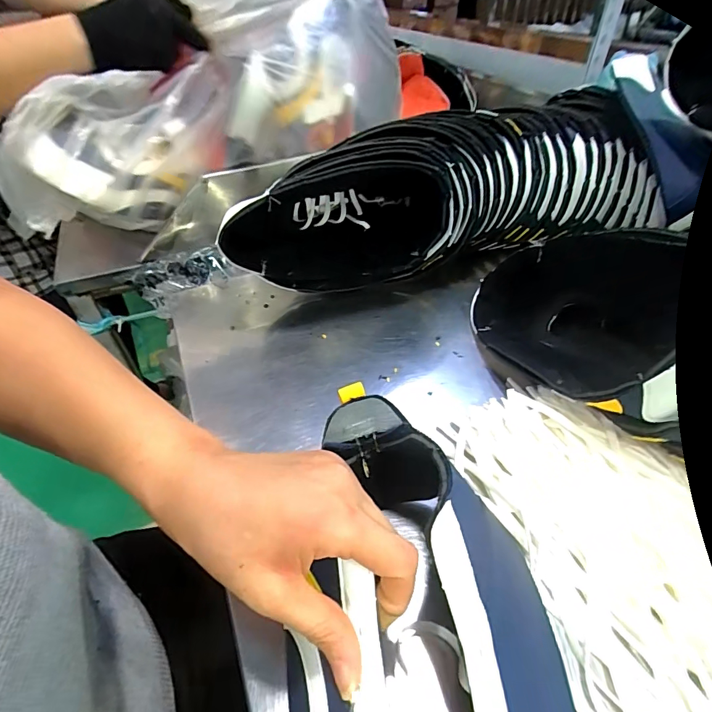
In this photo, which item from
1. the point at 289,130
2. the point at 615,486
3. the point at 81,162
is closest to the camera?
the point at 615,486

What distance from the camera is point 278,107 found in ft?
1.73

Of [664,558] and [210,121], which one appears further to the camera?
[210,121]

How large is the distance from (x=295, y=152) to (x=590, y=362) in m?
0.43

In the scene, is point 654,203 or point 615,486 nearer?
point 615,486

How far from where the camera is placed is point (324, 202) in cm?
46.7

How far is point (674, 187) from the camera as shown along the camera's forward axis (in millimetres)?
450

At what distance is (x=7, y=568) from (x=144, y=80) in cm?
54.2

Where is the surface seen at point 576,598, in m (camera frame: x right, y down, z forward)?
(0.137, 0.150, 0.267)

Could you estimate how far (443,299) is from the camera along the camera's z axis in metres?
0.52

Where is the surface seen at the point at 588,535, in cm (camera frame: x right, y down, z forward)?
(15.5, 11.9, 28.6)

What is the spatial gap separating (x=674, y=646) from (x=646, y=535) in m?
0.06

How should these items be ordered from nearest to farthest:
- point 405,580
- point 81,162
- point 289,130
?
1. point 405,580
2. point 81,162
3. point 289,130

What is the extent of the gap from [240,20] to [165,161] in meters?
0.25

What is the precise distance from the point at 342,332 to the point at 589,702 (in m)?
0.35

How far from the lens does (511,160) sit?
496mm

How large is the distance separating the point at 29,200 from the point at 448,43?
3.298ft

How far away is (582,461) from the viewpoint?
32.5 cm

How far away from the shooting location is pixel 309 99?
0.56 meters

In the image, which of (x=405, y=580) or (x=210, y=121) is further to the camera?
(x=210, y=121)

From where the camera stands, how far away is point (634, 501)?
0.968 ft

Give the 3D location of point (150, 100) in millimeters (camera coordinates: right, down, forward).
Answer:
(-243, -302, 509)

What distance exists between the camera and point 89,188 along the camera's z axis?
484 mm
